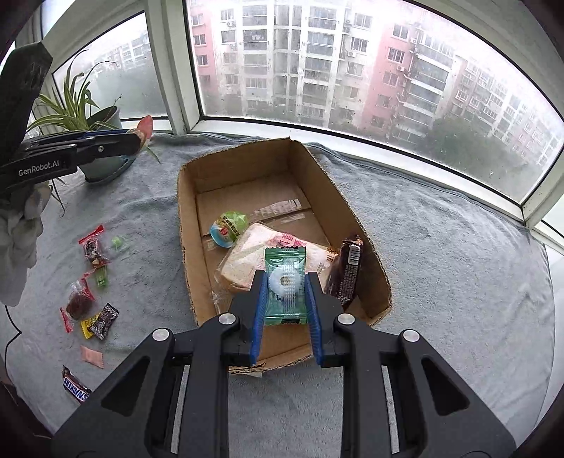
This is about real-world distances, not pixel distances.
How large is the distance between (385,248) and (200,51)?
44.9 cm

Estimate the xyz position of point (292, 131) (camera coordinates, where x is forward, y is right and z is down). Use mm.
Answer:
(377, 18, -169)

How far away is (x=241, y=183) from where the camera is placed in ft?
1.042

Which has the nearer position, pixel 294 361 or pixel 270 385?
pixel 294 361

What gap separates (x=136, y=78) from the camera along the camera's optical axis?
0.333 m

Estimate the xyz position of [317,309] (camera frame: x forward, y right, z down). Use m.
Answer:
(0.083, 0.014, 0.035)

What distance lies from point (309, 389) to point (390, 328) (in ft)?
0.367

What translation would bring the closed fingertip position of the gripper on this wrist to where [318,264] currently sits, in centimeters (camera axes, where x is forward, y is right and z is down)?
(7.2, 3.3, 0.2)

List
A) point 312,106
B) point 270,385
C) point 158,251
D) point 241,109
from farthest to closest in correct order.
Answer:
point 241,109 → point 312,106 → point 158,251 → point 270,385

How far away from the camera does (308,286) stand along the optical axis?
101 millimetres

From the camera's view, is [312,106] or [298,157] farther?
[312,106]

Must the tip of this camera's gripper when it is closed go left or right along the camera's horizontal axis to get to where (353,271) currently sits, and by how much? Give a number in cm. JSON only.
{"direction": "right", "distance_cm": 6.4}

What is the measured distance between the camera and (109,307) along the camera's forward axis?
201 millimetres

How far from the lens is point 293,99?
339mm

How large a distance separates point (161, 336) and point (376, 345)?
7.5cm

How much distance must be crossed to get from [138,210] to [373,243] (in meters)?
0.353

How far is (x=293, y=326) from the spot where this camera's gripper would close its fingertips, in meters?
0.105

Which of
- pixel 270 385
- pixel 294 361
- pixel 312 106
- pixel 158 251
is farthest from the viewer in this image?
pixel 312 106

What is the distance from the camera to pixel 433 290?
0.228 metres

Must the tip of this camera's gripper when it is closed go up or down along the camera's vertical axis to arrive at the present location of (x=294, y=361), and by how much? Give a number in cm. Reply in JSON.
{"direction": "down", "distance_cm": 6.6}

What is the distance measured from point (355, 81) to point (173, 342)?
383mm

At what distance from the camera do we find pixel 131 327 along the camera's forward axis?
0.192m

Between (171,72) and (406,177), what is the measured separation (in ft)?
1.528

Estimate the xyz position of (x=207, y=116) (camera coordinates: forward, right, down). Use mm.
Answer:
(400, -159, -224)

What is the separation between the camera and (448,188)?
333 mm

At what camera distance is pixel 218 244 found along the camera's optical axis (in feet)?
0.796
